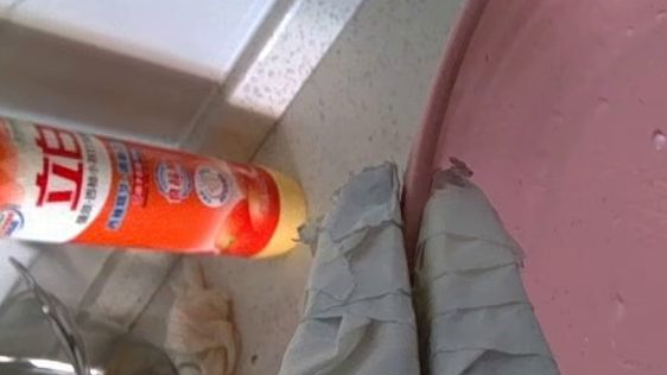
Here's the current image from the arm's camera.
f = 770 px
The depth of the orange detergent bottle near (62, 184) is 358 millimetres.
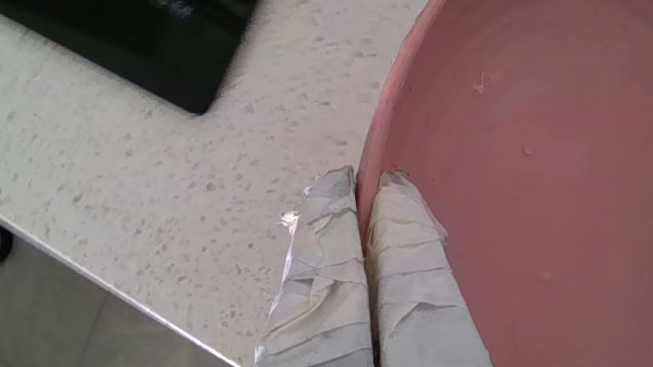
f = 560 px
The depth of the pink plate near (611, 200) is 185 millimetres.
